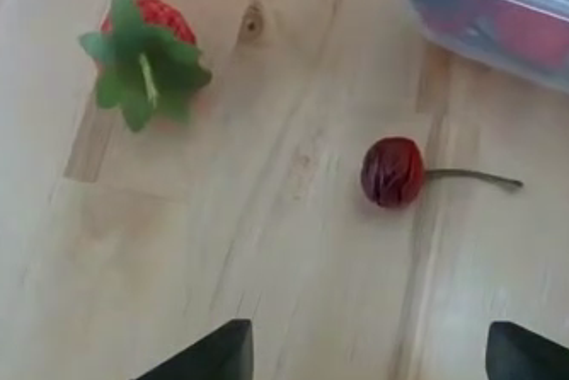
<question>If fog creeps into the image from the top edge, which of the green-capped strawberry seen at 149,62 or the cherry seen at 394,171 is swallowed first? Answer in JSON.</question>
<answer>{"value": "the green-capped strawberry"}</answer>
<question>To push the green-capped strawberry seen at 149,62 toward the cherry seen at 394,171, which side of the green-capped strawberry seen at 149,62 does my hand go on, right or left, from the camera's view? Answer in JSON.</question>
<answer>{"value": "left"}</answer>
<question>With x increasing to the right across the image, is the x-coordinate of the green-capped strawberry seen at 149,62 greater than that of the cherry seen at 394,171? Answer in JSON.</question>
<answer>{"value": "no"}</answer>
